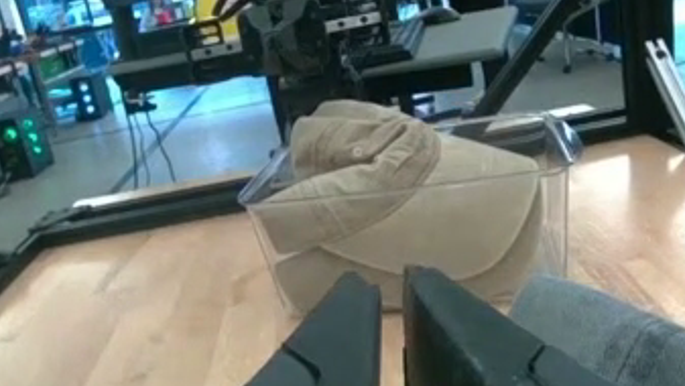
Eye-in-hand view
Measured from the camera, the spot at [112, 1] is 126.5 centimeters away.
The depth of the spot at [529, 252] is 47.3 centimeters.
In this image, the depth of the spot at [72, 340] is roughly 56.3 centimeters.
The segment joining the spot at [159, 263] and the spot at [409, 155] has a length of 33.2 centimeters.
